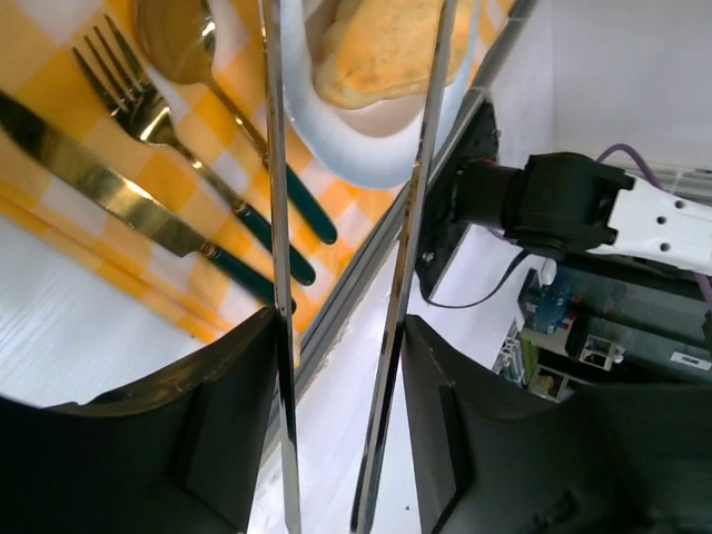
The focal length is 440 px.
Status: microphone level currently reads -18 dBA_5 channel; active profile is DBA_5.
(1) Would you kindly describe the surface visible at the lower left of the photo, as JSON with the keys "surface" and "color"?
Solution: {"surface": "tabletop", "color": "white"}
(2) Find the real distance, not the image one, between the knife at pixel (101,184) and point (416,345). In centimetres, please. Round it. Tell me briefly.
Solution: 15 centimeters
(3) What is the distance between the camera and point (137,228), in centimetres? Round it. Tell me briefly.
Solution: 20 centimeters, roughly.
(4) Please report how much more distance separates the camera from point (388,294) than from the knife at pixel (101,184). In centimetres, please. Round it. Tell me briefly.
Solution: My estimate is 22 centimeters.
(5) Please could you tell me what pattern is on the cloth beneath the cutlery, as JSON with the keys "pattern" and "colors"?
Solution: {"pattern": "checked", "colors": ["yellow-orange", "white"]}
(6) how about point (372,304), is it farther than 70 centimeters from the camera
Return a boolean.
Solution: False
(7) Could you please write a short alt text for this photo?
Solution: A robot gripper reaches over gold cutlery with dark green handles and a piece of bread on a pale dish.
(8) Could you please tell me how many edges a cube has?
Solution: Twelve edges
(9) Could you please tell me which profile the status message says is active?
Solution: The active profile is DBA_5.
